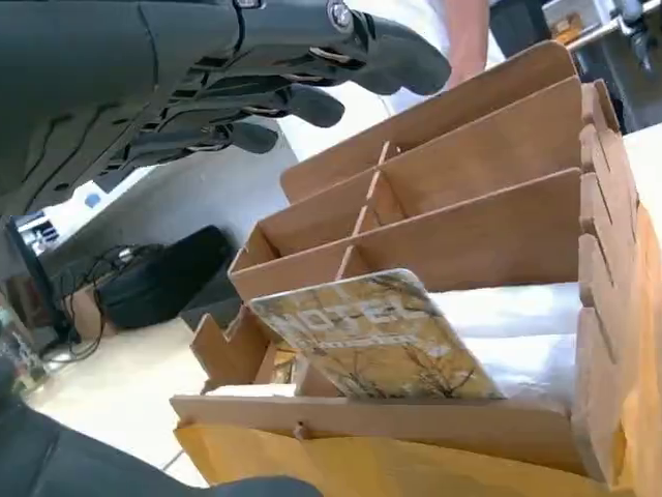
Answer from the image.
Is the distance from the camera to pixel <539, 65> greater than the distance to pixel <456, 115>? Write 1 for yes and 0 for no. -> 0
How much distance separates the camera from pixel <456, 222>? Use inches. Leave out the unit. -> 6.9
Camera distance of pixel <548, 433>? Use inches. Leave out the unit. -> 4.1
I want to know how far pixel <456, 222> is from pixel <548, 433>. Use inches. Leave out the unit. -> 3.5
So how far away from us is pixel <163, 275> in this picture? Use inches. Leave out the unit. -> 31.7
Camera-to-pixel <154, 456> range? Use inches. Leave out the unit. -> 13.5
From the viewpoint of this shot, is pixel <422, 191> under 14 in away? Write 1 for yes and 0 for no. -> 1
